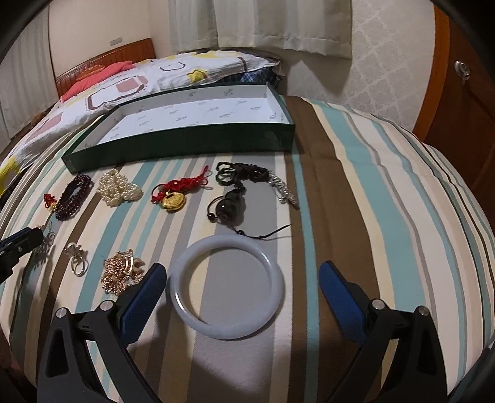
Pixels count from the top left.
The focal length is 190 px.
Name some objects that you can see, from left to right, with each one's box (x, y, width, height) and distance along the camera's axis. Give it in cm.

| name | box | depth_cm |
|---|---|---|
| white pearl bracelet | [97, 168, 46, 39] | 15.6 |
| rose gold chain jewelry | [101, 249, 43, 47] | 11.3 |
| red cord gold pendant | [151, 166, 60, 46] | 15.6 |
| pale jade bangle | [170, 234, 113, 106] | 9.4 |
| black beaded pendant necklace | [207, 162, 90, 78] | 13.7 |
| silver chain | [268, 170, 31, 38] | 15.1 |

